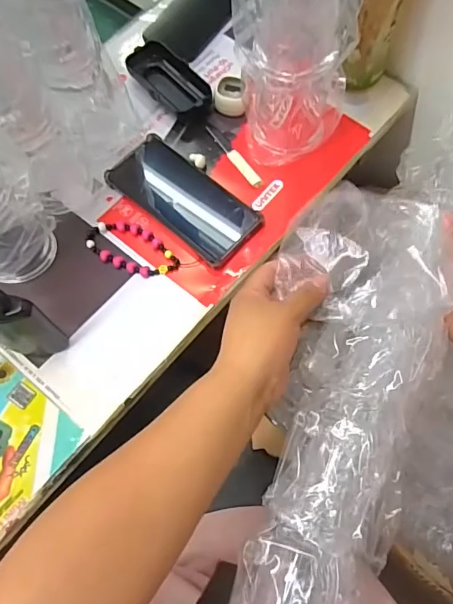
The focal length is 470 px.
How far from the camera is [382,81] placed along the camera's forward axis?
58.5cm

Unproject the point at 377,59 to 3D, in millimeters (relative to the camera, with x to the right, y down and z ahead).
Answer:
(168, -268, 541)

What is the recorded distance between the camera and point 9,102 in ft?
1.32

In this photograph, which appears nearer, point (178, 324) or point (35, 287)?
point (178, 324)

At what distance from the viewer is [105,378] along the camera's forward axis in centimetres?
44.9

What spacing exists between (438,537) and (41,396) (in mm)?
511

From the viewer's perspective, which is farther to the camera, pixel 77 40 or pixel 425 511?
pixel 425 511

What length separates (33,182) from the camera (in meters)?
0.52

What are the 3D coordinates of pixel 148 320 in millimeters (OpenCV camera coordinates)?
(-76, 19, 469)

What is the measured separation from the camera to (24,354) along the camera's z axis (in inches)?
17.90

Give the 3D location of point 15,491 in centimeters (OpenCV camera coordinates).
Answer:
(-18.3, 16.5, 40.9)

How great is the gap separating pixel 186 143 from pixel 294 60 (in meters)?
0.16

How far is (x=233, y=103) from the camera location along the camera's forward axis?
21.94 inches

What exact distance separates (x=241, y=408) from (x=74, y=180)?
332 mm

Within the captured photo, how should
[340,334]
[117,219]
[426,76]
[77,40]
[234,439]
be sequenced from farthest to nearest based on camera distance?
1. [426,76]
2. [117,219]
3. [77,40]
4. [340,334]
5. [234,439]

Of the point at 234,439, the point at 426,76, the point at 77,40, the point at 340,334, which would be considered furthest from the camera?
the point at 426,76

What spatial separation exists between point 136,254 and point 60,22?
0.21 meters

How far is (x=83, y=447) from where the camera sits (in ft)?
1.40

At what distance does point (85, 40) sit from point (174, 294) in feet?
0.80

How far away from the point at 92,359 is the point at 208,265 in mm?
147

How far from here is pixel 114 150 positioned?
0.55 m

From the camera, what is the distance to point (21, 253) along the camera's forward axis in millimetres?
457

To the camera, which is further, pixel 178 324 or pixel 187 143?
pixel 187 143
